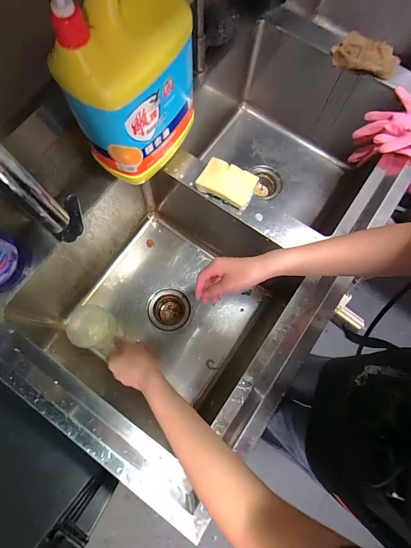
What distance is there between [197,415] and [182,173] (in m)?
0.45

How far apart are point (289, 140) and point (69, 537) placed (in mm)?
1025

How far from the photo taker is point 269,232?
1.893 feet

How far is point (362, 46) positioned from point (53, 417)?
0.97 m

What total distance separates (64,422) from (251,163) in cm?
82.7

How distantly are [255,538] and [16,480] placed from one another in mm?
324

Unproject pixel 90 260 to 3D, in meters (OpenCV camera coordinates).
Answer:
(-0.289, -0.033, 0.714)

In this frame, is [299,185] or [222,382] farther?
[299,185]

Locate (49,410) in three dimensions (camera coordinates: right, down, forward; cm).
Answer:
(-25.2, 22.0, 45.4)

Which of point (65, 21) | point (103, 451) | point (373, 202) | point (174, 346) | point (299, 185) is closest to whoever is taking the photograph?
point (65, 21)

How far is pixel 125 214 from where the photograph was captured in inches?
28.30

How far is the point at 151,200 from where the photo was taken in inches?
31.23

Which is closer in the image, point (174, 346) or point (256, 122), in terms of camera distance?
point (174, 346)

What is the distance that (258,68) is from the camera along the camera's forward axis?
0.85 m

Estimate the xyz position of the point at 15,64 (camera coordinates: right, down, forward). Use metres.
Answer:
(-0.324, -0.356, 0.488)

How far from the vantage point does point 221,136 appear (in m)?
0.91

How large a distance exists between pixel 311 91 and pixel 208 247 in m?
0.51

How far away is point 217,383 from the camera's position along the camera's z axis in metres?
0.68

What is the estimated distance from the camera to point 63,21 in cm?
31.8

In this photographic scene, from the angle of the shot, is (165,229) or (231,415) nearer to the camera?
(231,415)

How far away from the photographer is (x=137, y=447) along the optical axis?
0.46 meters

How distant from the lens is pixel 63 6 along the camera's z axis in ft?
1.02

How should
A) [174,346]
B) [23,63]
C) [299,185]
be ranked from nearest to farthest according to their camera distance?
1. [23,63]
2. [174,346]
3. [299,185]
